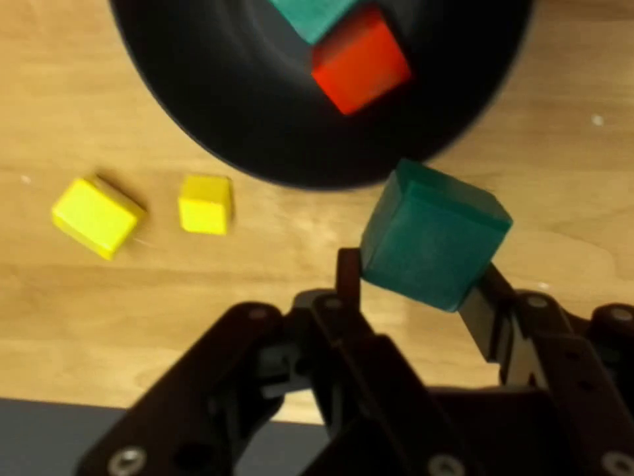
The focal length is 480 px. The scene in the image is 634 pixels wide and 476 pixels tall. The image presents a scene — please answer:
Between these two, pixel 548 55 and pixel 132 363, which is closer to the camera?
pixel 548 55

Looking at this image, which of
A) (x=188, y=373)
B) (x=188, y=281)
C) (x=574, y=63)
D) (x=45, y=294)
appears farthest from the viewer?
(x=45, y=294)

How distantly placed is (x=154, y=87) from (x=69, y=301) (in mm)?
233

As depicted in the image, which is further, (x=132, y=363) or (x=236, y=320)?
(x=132, y=363)

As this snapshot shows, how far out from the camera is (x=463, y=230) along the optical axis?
14.0 centimetres

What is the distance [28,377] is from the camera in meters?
0.434

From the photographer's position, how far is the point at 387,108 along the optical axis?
252 millimetres

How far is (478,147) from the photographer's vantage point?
0.273 meters

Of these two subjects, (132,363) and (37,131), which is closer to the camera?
(37,131)

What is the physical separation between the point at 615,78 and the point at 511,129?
54 millimetres

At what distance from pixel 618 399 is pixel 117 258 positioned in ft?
1.097

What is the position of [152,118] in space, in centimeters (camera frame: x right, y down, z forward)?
(-9.9, -7.3, 29.7)

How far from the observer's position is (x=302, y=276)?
1.099ft

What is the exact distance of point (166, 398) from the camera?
0.296ft

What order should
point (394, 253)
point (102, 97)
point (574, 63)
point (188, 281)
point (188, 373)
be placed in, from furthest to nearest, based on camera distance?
point (188, 281)
point (102, 97)
point (574, 63)
point (394, 253)
point (188, 373)

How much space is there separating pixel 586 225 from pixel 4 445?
0.565m

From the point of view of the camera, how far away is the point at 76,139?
1.025ft

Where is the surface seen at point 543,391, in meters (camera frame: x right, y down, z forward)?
(0.044, 0.030, 0.092)

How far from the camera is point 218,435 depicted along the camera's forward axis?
0.281 ft

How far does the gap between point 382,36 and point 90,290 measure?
0.939 feet

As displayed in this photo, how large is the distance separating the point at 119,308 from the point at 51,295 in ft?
0.183

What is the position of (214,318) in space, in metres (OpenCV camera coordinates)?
(-0.077, 0.060, 0.367)

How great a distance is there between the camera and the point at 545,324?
0.116 meters
